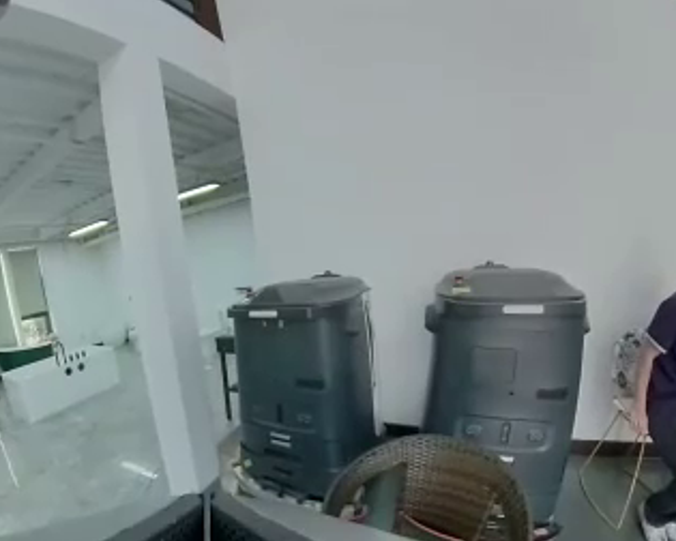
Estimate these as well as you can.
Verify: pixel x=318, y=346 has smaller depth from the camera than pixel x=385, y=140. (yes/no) Yes.
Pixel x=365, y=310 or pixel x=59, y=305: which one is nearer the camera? Pixel x=365, y=310.
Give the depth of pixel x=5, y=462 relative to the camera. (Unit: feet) 4.5 ft.
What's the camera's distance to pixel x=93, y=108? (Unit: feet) 5.5 ft.
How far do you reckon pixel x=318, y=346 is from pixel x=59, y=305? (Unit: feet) 13.9 ft.
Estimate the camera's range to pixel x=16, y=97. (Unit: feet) 3.9 ft.
